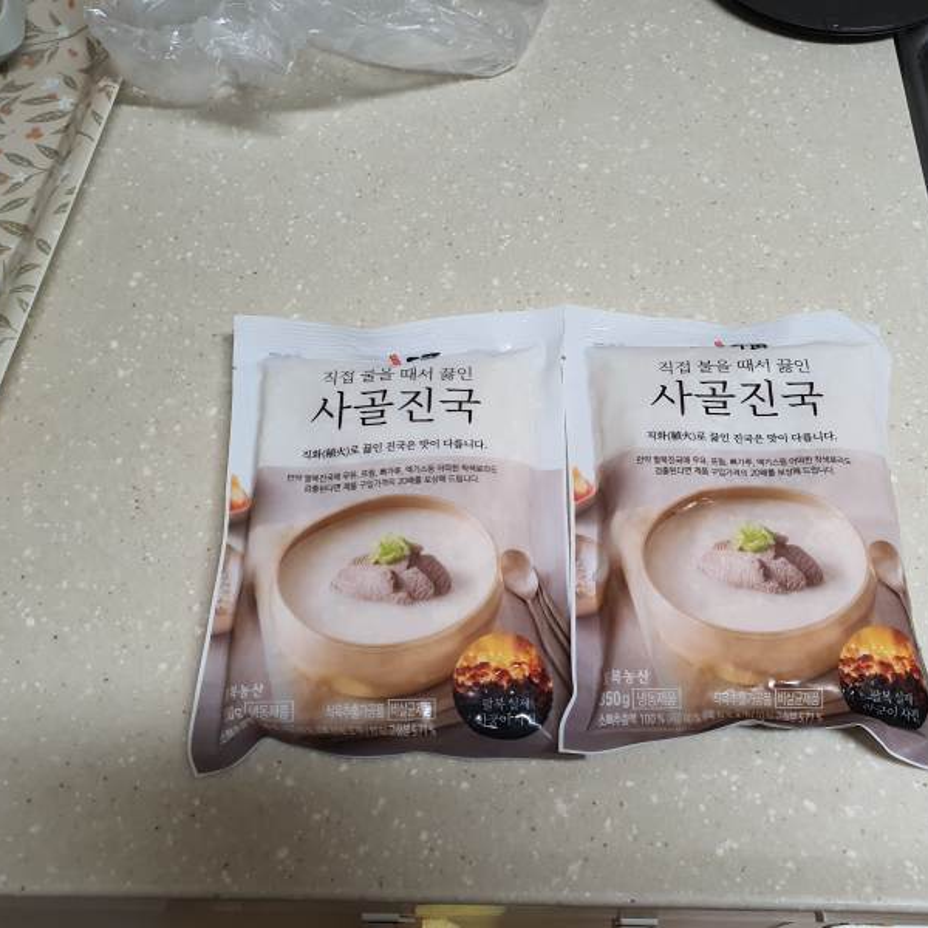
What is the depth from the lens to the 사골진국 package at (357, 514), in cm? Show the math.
Edges: (381, 327), (378, 754)
Real size across the line of sight ~ 19.8 cm
Apparent size = sqrt((381 - 378)**2 + (754 - 327)**2) = 427 px
Focal length ~ 930 px
Depth = focal length * real size / apparent size = 930 * 19.8 / 427 = 43.1 cm
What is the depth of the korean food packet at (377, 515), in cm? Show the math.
Edges: (377, 328), (377, 755)
Real size across the line of sight ~ 19.8 cm
Apparent size = 755 - 328 = 427 px
Depth = focal length * real size / apparent size = 930 * 19.8 / 427 = 43.1 cm
